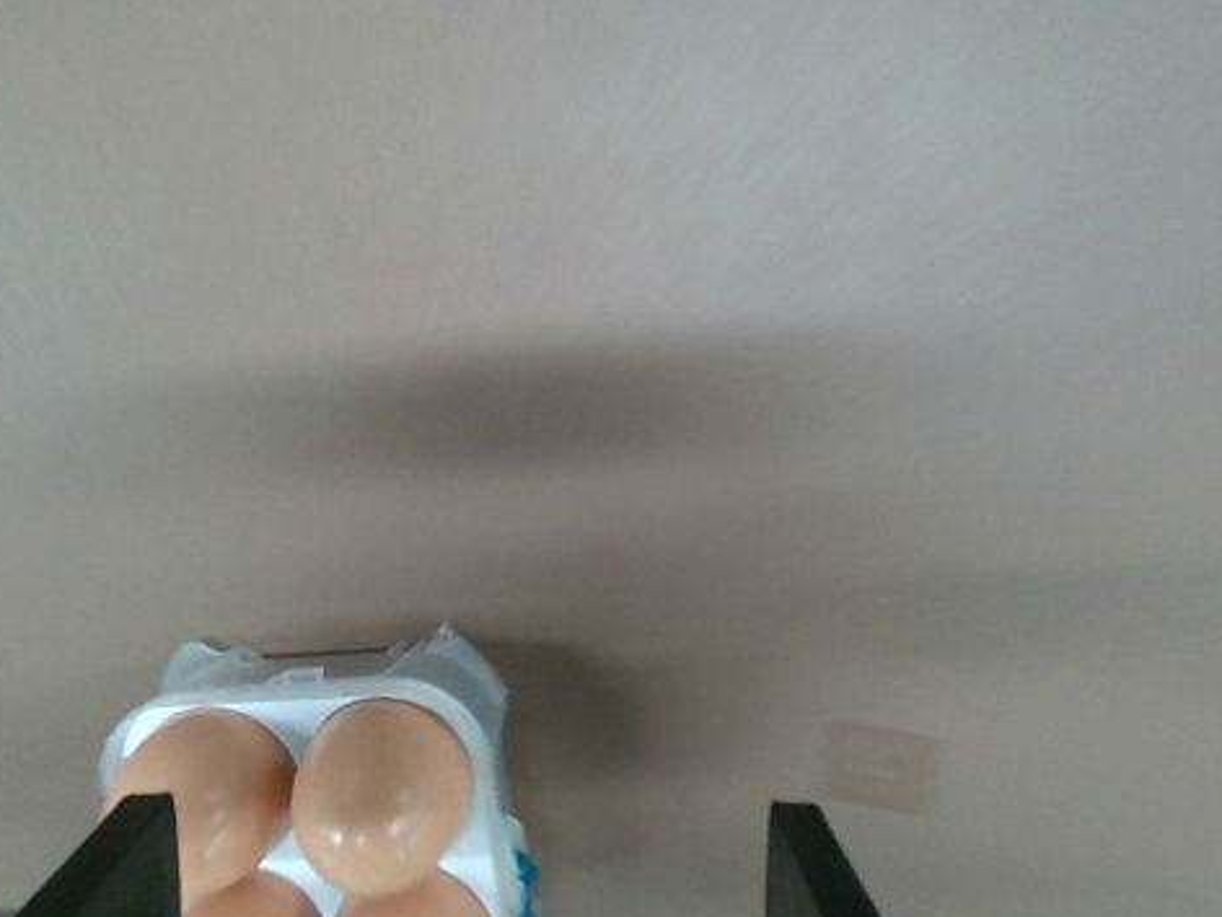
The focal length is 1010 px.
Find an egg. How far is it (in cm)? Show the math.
Location: (381, 788)
Endpoints: (328, 881), (430, 712)
Apparent span = sqrt((430 - 328)^2 + (881 - 712)^2) = 197 px
True span ≈ 4.4 cm
Depth = focal length * true span / apparent span = 1010 * 4.4 / 197 = 22.6 cm
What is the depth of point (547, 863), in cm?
28.6
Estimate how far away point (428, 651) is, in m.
0.273
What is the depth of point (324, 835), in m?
0.230
